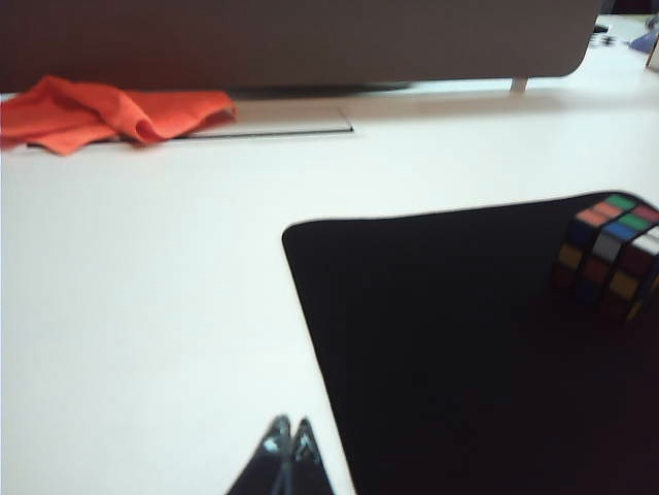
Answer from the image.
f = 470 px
**What distance is the cube at pixel (x=610, y=253) from the camera at?
Options: 0.143 meters | 0.650 meters | 0.067 meters | 0.305 meters**
0.305 meters

**the depth at the spot at pixel (x=500, y=337)?
Options: 0.302 meters | 0.427 meters**
0.302 meters

**Do you think the spot at pixel (x=138, y=45) or the spot at pixel (x=205, y=441) is closer to the camera?
Options: the spot at pixel (x=205, y=441) | the spot at pixel (x=138, y=45)**
the spot at pixel (x=205, y=441)

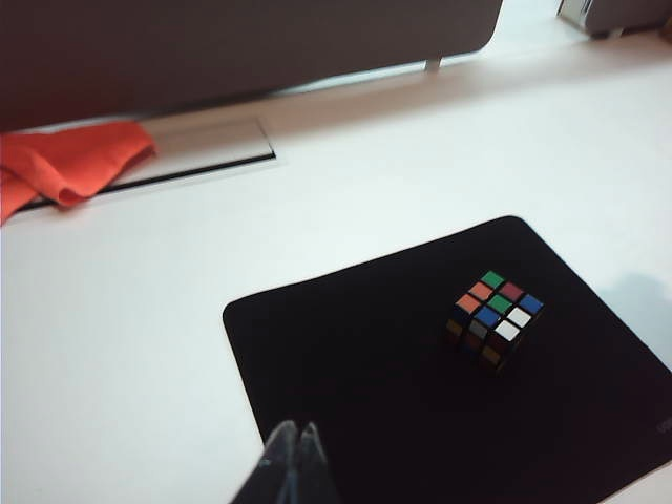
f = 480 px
**What distance is the cube at pixel (x=494, y=322) from the camera at?
Options: 0.399 meters | 0.251 meters**
0.399 meters

**the depth at the spot at pixel (x=347, y=293)?
Options: 0.483 meters | 1.017 meters | 4.498 meters | 2.139 meters**
0.483 meters

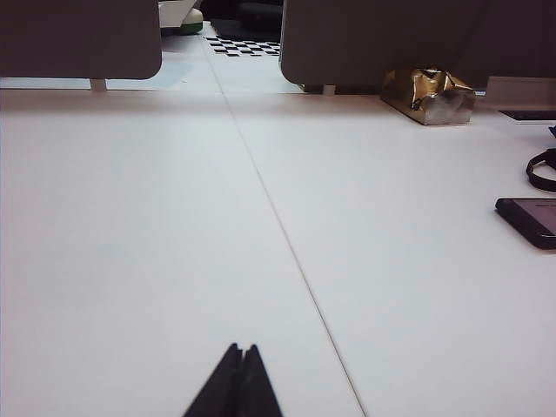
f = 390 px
**What distance is the dark phone at pixel (x=530, y=220) from the camera at?
Options: 0.400 meters | 0.227 meters**
0.400 meters

**the depth at the spot at pixel (x=148, y=291)?
Options: 0.584 meters | 0.415 meters | 0.209 meters | 0.294 meters**
0.294 meters

